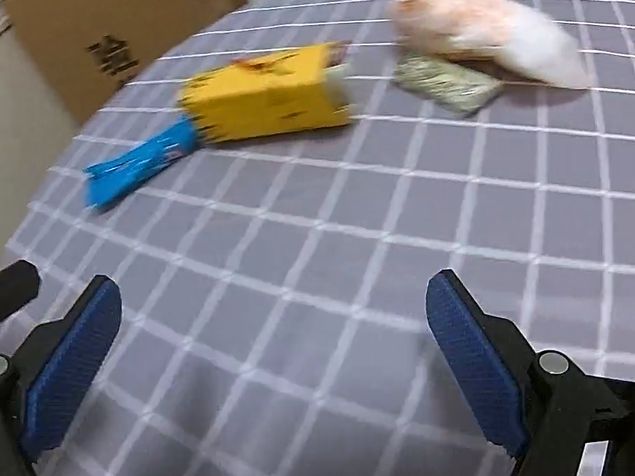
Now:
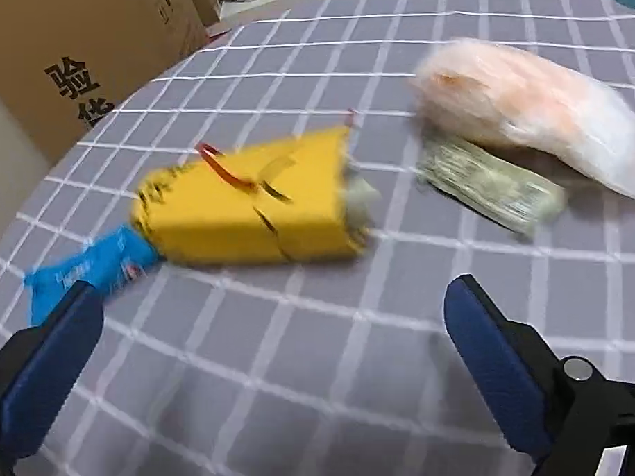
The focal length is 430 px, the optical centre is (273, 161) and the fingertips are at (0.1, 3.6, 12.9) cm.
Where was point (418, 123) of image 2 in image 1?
[397, 49]
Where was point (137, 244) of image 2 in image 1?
[179, 131]
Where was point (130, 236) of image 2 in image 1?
[174, 128]
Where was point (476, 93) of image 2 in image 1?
[426, 11]
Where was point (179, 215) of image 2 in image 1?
[213, 93]
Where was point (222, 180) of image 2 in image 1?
[244, 70]
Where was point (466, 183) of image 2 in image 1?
[426, 81]
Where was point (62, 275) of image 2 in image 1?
[116, 166]
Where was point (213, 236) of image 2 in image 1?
[237, 105]
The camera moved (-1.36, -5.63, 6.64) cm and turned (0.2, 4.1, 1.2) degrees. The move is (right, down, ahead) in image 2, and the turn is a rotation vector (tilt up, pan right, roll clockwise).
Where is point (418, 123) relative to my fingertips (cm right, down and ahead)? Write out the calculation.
In image 1: (397, 49)
Lens distortion: too large to triangulate
Depth: about 21.6 cm
Right of the camera: about 7.6 cm
Down from the camera: about -2.0 cm
From the fingertips = (right, down, depth) - fingertips = (7.6, -2.0, 21.6) - (0.1, 3.6, 12.9) = (7.5, -5.6, 8.7) cm
Would closing now pinch that exact spot? no
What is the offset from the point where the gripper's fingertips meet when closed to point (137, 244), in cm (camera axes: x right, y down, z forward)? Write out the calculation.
In image 1: (179, 131)
Lens distortion: small
Without the rotation = (179, 131) rotated by (-0.2, -4.1, -1.2) degrees = (146, 134)
Parallax in y = 134 - 244 = -110 px
Pixels from centre = 134 - 161 = -27 px
Depth = (focal length * move down - pixels from centre * move ahead) / parallax = (430 * (-5.63) - (-27) * 6.64) / (-110) = (-2420.9 - (-179.28)) / (-110) = -2241.62 / (-110) = 20.4 cm
Right of the camera: about -6.8 cm
Down from the camera: about 4.2 cm
From the fingertips = (right, down, depth) - fingertips = (-6.8, 4.2, 20.4) - (0.1, 3.6, 12.9) = (-6.9, 0.6, 7.5) cm
Would closing now pinch that exact spot? no
